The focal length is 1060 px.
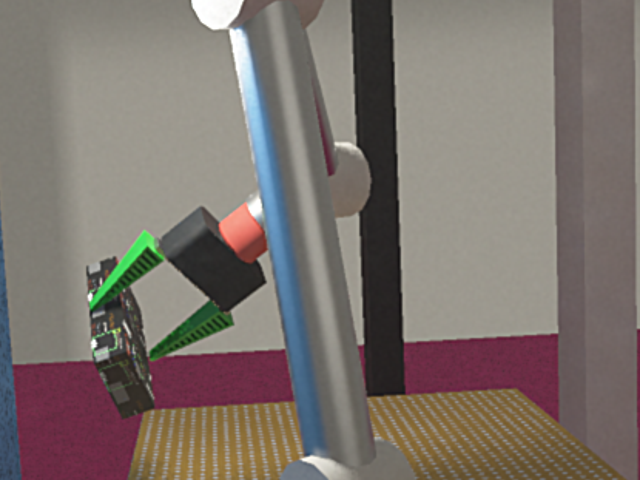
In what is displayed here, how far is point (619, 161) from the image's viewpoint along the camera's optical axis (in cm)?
234.0

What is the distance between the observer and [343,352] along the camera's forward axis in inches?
35.60

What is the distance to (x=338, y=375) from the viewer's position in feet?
2.95

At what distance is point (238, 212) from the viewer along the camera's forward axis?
1146 mm

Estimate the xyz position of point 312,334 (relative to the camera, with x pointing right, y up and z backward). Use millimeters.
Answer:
(-7, -80, -900)

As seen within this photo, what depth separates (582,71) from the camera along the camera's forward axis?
2314 millimetres

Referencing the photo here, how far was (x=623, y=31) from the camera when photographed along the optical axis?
2.31 m

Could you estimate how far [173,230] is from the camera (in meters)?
1.15

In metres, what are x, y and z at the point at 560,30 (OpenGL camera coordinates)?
(0.543, 0.474, -2.439)

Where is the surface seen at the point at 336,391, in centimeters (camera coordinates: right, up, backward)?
(1.4, -12.9, -89.8)

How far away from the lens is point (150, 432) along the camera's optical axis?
1.68 metres

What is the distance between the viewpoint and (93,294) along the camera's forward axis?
1193 mm
